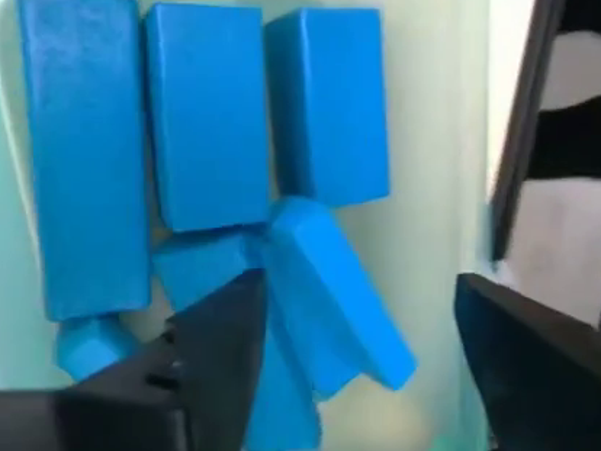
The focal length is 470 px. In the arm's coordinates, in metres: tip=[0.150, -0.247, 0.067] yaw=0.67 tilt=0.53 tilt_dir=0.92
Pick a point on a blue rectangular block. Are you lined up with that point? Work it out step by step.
Blue rectangular block: at (336, 302)
Where the gripper would land: (294, 258)
Offset right in the picture ≈ 0.012 m
Offset up in the picture ≈ -0.014 m
Picture right, in the arm's axes = (cos(yaw), sin(yaw)) = (cos(0.67), sin(0.67)) = (0.784, 0.621)
Picture up, in the arm's axes = (-sin(yaw), cos(yaw)) = (-0.621, 0.784)
Move = offset right × picture right + offset up × picture up = 0.012 × (0.784, 0.621) + (-0.014) × (-0.621, 0.784) = (0.018, -0.004) m
New position = tip + move = (0.150, -0.247) + (0.018, -0.004) = (0.168, -0.251) m
Length of the move = √(0.018² + (-0.004)²) = 0.018 m
Lined up (within 0.02 m)? 0.018 < 0.02, so yes
